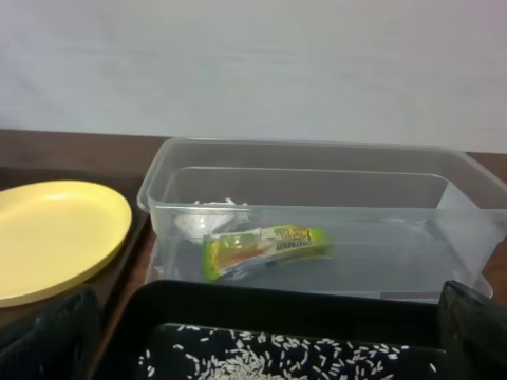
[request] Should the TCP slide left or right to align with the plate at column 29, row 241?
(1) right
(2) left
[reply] (2)
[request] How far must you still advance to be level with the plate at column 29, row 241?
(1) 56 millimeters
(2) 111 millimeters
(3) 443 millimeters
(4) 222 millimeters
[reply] (4)
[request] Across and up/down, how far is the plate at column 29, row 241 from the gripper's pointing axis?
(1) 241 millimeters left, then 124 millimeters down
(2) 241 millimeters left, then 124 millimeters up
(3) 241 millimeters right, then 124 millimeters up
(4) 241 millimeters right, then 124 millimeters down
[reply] (1)
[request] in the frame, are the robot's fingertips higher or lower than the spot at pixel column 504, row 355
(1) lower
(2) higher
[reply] (2)
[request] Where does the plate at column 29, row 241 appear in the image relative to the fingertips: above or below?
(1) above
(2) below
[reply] (1)
